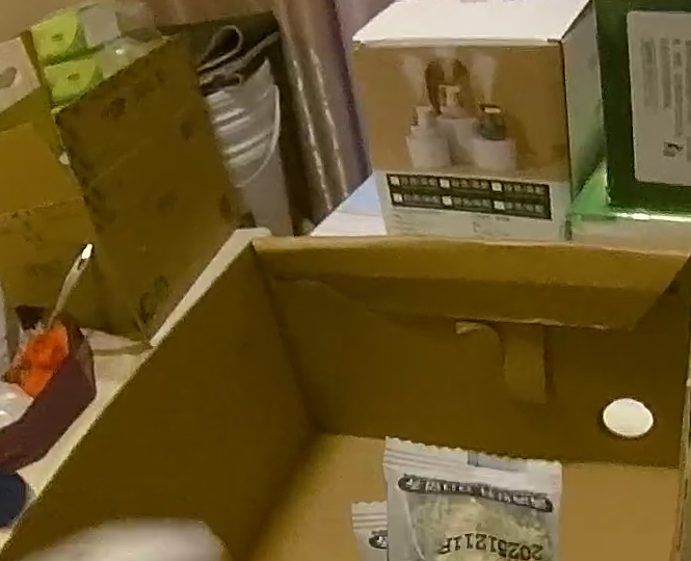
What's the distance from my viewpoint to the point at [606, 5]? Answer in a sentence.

The camera sees the point at [606, 5] at a depth of 34.5 centimeters.

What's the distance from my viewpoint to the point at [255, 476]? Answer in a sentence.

The camera sees the point at [255, 476] at a depth of 38.4 centimeters.

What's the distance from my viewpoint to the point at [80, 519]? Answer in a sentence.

The camera sees the point at [80, 519] at a depth of 27.4 centimeters.

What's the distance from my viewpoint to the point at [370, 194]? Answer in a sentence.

The camera sees the point at [370, 194] at a depth of 69.3 centimeters.

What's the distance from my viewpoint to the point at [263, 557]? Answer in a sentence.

The camera sees the point at [263, 557] at a depth of 37.4 centimeters.

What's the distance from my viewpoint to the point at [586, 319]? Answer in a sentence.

The camera sees the point at [586, 319] at a depth of 32.4 centimeters.

